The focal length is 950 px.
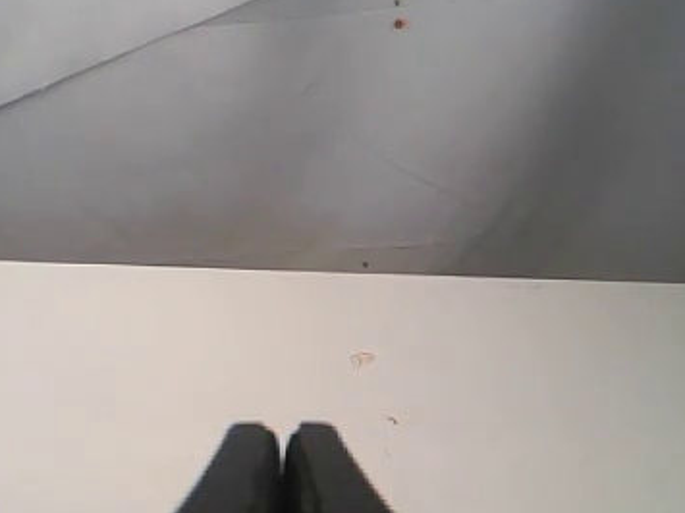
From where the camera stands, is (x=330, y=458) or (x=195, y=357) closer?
(x=330, y=458)

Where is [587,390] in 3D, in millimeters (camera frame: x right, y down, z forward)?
(144, 80, 577)

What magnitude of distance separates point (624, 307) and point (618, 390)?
11.7cm

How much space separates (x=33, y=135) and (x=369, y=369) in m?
0.539

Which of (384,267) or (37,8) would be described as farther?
(384,267)

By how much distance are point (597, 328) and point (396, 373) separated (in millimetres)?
155

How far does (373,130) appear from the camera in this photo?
38.60 inches

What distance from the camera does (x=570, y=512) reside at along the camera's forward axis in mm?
468

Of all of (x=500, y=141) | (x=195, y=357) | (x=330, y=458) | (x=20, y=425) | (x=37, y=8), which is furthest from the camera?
(x=500, y=141)

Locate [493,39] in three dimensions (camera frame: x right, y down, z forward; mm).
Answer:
(146, -213, 954)

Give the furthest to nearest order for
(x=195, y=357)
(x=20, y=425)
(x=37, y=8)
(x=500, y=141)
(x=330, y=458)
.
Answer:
(x=500, y=141) → (x=37, y=8) → (x=195, y=357) → (x=20, y=425) → (x=330, y=458)

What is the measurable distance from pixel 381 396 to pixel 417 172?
1.565ft

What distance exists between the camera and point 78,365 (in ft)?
1.872

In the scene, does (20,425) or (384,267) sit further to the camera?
(384,267)

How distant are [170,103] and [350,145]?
18.8 centimetres

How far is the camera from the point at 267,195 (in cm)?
99.9

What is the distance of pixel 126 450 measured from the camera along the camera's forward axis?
0.493 m

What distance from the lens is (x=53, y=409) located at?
0.525 meters

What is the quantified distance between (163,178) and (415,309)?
0.418m

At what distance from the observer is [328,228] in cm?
101.7

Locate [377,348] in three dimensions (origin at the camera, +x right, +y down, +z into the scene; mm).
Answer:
(22, 59, 610)

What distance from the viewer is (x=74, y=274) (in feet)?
2.262

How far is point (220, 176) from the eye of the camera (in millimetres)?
988
